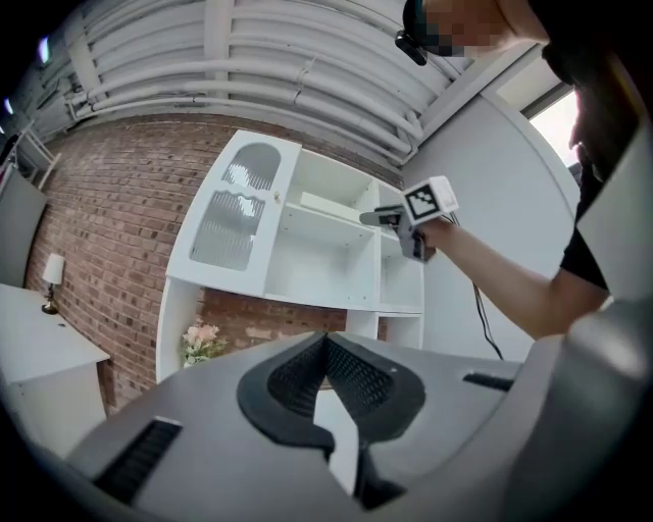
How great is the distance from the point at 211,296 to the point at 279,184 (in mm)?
590

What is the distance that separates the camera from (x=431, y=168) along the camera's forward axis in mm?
1112

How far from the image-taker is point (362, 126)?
3.137 ft

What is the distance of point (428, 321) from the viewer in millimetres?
916

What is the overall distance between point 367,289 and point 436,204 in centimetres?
44.7

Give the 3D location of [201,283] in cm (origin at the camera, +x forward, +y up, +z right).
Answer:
(36.3, -7.1, -35.3)

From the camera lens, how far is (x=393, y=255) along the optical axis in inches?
34.34

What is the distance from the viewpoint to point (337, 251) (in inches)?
32.41

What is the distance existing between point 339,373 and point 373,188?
81.7cm

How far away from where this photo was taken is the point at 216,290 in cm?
63.3

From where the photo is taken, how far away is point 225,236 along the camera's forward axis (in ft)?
1.374

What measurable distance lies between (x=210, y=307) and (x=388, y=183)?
165.0cm

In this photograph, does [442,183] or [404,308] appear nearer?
[442,183]

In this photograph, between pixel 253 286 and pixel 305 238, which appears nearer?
pixel 253 286

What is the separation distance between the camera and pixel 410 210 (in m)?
0.265

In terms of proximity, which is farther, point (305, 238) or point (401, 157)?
point (401, 157)

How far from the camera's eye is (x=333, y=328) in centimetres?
78.8

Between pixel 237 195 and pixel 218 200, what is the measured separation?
0.063m

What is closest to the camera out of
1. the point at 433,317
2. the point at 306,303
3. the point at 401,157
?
the point at 306,303

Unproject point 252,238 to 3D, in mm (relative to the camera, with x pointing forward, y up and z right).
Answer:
(442, 64, -226)

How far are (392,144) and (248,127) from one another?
1177mm

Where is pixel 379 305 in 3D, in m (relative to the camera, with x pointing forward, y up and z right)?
(0.565, -0.180, 0.203)

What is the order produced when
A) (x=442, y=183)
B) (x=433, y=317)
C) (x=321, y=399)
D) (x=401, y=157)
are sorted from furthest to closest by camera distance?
(x=401, y=157)
(x=433, y=317)
(x=321, y=399)
(x=442, y=183)
